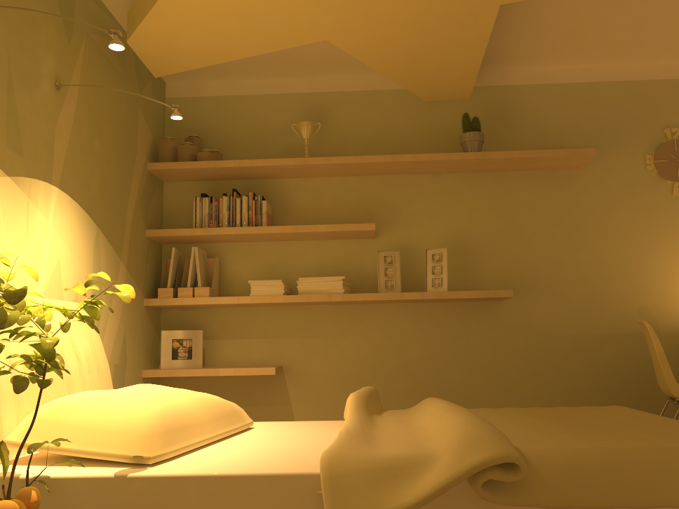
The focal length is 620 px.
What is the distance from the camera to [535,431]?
1881 millimetres

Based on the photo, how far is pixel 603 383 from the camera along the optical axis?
3.66m

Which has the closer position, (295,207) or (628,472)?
(628,472)

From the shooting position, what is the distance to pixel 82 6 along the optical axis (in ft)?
9.37

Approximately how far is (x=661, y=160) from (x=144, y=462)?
3.48 m

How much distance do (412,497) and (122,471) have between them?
75cm

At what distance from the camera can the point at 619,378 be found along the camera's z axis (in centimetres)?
366

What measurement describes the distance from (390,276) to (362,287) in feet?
0.80

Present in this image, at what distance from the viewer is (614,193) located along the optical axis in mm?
3813

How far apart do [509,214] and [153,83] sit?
2328mm

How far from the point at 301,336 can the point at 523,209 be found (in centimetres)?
157

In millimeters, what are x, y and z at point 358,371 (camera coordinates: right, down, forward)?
(112, 700, 3732)

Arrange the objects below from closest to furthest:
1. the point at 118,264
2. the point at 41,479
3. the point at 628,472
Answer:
1. the point at 628,472
2. the point at 41,479
3. the point at 118,264

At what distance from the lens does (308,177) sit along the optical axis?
3.89 metres

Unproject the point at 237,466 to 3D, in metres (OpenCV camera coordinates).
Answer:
(-0.27, 0.56, 1.64)

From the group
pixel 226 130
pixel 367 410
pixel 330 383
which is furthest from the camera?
pixel 226 130

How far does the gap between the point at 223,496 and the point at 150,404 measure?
0.46 meters

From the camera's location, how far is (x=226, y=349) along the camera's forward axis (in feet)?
12.4

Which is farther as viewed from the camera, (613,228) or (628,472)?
(613,228)

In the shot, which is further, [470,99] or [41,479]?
[470,99]

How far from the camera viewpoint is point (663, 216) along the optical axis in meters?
3.78

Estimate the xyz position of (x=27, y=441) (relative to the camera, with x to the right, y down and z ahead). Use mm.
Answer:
(-874, 523, 1745)

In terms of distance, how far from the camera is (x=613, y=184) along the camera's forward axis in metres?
3.82
